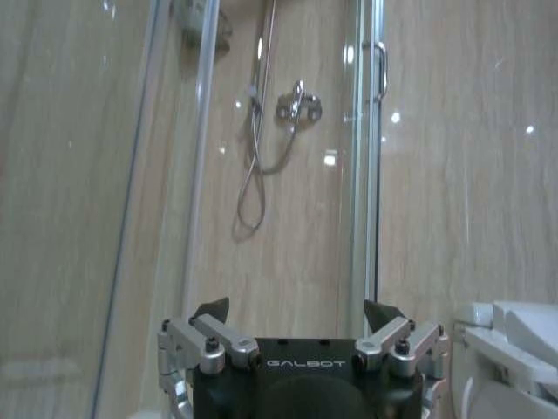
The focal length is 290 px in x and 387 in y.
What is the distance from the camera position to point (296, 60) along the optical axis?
4.425 feet

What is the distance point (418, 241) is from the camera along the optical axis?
1.196 metres

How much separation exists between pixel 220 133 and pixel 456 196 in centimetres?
105.8

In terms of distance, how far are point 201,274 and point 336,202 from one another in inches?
24.09

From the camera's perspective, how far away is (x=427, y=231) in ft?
3.942

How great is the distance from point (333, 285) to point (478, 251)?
2.009ft

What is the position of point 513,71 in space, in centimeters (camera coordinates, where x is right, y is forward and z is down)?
(104.4, 130.3, -49.4)

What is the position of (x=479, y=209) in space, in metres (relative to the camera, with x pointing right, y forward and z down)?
(0.830, 1.211, -0.019)

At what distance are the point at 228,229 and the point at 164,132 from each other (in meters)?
0.420

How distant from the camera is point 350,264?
3.823 feet

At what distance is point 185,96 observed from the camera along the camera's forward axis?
1.334 m

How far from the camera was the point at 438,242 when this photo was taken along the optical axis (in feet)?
3.910

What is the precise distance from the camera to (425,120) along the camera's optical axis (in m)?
1.283

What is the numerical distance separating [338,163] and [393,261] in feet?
1.270

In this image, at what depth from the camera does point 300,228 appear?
121.1 centimetres

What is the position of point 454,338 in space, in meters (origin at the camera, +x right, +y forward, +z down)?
(0.624, 1.046, 0.340)

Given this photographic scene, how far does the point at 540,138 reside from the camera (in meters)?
1.250

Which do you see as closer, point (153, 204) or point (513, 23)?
point (153, 204)

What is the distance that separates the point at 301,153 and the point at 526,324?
2.885 feet
